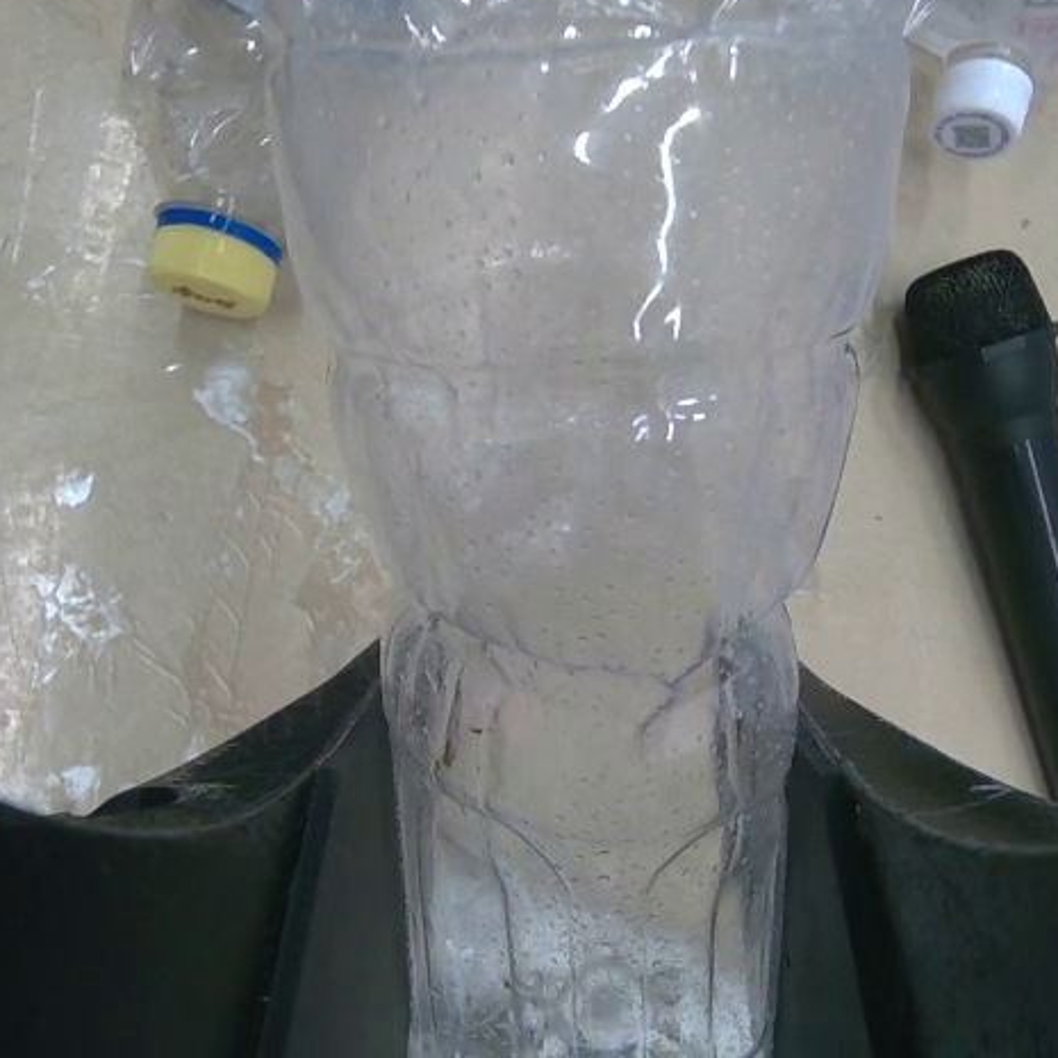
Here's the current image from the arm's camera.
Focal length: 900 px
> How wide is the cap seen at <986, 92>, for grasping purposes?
The cap seen at <986, 92> is approximately 2.9 cm in width.
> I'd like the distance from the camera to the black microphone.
The distance from the camera to the black microphone comes out to 28.7 cm.
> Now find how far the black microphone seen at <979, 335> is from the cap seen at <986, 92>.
Measured point to point, the cap seen at <986, 92> and the black microphone seen at <979, 335> are 7.7 cm apart.
